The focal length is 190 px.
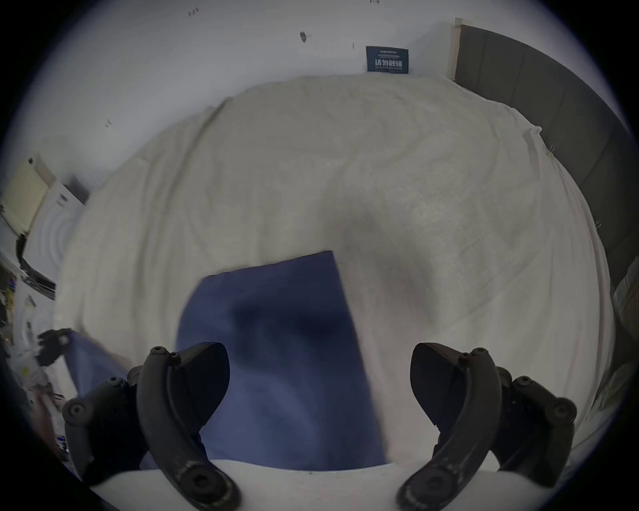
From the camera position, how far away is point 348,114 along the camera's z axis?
0.267 m

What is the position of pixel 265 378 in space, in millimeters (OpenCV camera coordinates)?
(-42, 94, 122)

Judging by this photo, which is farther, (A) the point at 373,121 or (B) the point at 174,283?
(A) the point at 373,121

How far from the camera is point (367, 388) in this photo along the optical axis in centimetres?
11.2

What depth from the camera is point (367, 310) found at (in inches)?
5.34

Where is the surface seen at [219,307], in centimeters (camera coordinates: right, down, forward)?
(-8.8, 4.6, 14.9)

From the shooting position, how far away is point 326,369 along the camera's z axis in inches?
4.72

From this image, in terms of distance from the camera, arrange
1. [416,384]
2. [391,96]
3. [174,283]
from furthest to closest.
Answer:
[391,96], [174,283], [416,384]

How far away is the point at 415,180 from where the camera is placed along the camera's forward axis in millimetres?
182

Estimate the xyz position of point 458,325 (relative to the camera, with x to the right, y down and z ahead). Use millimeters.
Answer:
(111, 56, 118)

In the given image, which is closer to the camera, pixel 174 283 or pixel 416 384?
pixel 416 384

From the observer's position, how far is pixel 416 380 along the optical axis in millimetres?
78

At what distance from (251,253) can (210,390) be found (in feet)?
0.413

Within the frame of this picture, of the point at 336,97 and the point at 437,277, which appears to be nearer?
the point at 437,277

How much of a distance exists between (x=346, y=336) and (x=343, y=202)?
12.2 cm

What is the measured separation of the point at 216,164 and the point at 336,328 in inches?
11.40

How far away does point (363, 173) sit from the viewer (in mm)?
194

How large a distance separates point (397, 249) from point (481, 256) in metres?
0.088

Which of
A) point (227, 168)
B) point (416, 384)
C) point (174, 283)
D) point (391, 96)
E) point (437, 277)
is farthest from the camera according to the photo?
point (391, 96)

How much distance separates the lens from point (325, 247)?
0.531ft

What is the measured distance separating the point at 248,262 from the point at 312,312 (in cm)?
7.6

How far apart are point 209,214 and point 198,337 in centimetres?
14.2

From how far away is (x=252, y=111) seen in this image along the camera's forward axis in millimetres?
343
